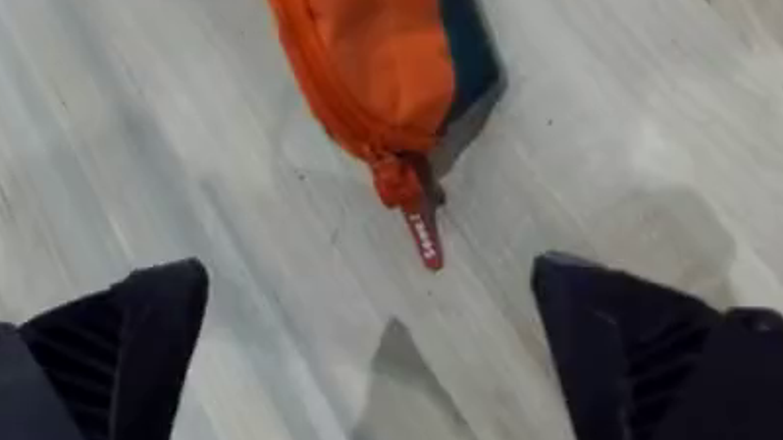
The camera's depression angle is 70 degrees.
